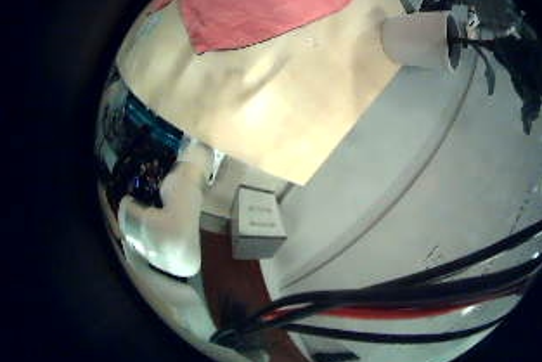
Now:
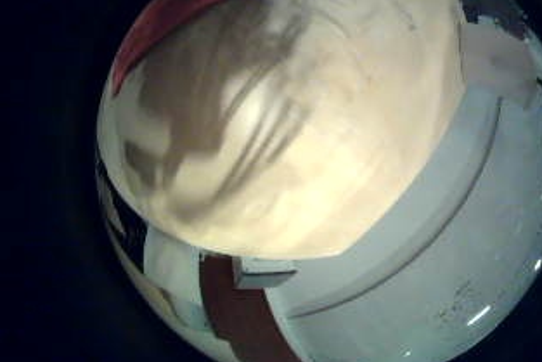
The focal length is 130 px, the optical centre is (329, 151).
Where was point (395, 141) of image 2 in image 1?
[315, 98]
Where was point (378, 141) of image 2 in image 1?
[303, 97]
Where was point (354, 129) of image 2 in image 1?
[288, 91]
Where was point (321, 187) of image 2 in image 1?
[278, 116]
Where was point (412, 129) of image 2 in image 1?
[328, 92]
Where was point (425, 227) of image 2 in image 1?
[390, 190]
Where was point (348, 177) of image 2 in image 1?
[291, 113]
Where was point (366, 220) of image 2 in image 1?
[314, 152]
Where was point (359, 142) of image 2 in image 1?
[292, 97]
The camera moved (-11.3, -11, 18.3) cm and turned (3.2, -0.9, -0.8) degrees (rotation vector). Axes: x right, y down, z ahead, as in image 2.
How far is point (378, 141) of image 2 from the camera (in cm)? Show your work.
Match in image 1: (303, 97)
Lens distortion: small
Corrected for the turn = (303, 97) rotated by (-3.2, 0.9, 0.8) degrees = (306, 105)
Shift in x = 306 - 378 = -72 px
Pixels from centre = 306 - 329 = -23 px
Depth = (focal length * move right - pixels from centre * move ahead) / shift = (130 * (-11.3) - (-23) * 18.3) / (-72) = (-1469 - (-420.9)) / (-72) = -1048.1 / (-72) = 14.6 cm
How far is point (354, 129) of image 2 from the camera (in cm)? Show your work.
Match in image 1: (288, 91)
Lens distortion: too large to triangulate
Depth by eye ≈ 11.4 cm
